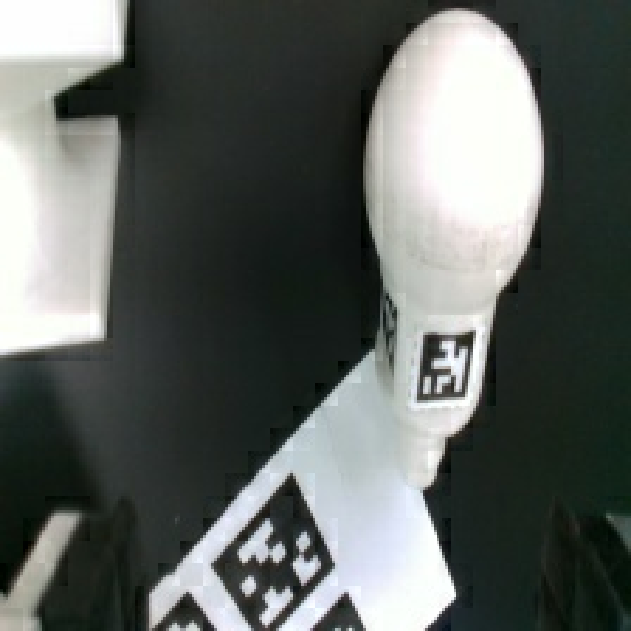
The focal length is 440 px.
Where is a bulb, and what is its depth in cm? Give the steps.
Position in the image: (454, 161)
Edge pixels: (378, 249), (522, 249)
Size in pixels = 522 − 378 = 144 px
Physical size ≈ 4.5 cm
Distance = focal length × physical size ÷ size in pixels = 440 × 4.5 ÷ 144 = 13.8 cm
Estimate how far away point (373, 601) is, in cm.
26.4
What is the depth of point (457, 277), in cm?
14.2
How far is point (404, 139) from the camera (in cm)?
14.0
